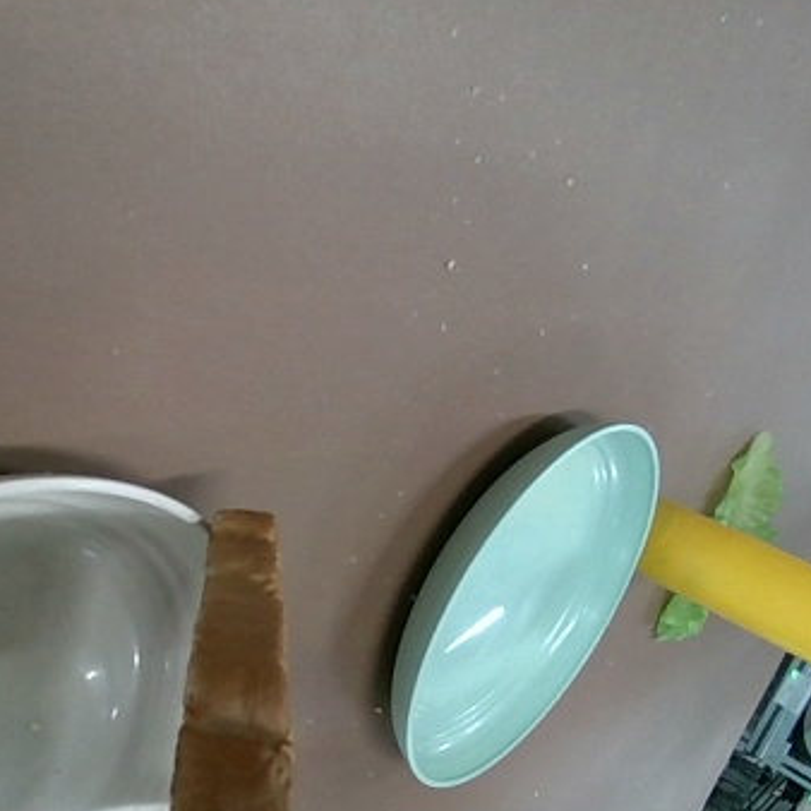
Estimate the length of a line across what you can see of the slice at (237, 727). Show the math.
Real span ≈ 1.6 cm
Opposite edges: (183, 722), (288, 732)
Span in the image = √((288 - 183)² + (732 - 722)²) = 105 px
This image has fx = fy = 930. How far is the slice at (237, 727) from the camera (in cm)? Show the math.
Distance from the camera = focal length · real span / span in the image = 930 · 1.6 / 105 = 14.2 cm
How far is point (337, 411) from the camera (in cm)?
31.1
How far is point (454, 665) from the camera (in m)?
0.45
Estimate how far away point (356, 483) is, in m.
0.34
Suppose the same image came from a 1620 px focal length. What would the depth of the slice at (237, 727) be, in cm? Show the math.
Distance from the camera = focal length · real span / span in the image = 1620 · 1.6 / 105 = 24.7 cm
